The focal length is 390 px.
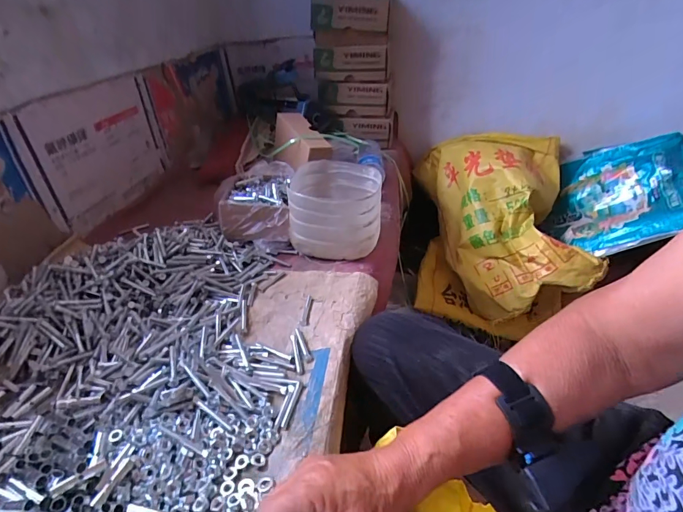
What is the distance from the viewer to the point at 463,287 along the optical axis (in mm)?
1021

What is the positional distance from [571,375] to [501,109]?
102.6cm

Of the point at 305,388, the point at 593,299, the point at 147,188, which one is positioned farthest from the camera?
the point at 147,188

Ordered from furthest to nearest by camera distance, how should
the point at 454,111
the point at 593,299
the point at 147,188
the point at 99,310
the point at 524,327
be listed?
the point at 454,111 > the point at 524,327 > the point at 147,188 > the point at 99,310 > the point at 593,299

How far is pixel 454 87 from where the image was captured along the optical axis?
107.8 cm

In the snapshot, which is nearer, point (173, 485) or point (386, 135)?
point (173, 485)

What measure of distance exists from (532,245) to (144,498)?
838 millimetres

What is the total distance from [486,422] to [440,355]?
139 mm

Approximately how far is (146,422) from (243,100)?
101.0cm

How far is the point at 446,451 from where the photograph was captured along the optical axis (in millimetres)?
308

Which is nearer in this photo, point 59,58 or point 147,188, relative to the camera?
point 59,58

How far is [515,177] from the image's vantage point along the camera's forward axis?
0.920 meters

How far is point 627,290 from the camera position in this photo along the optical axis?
0.310 meters

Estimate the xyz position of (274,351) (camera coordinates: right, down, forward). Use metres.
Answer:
(-0.085, 0.121, 0.499)

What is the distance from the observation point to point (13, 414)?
1.431 feet

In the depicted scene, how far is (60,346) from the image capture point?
49.3cm

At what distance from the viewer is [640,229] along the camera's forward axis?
2.799 ft

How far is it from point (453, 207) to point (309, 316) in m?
0.610

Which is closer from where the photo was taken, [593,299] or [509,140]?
[593,299]

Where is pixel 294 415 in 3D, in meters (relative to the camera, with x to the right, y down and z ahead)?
(-0.051, 0.173, 0.427)

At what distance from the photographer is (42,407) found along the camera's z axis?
0.443 m

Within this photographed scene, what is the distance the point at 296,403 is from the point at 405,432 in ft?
0.492

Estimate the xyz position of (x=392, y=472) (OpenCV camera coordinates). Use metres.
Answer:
(0.039, 0.163, 0.298)
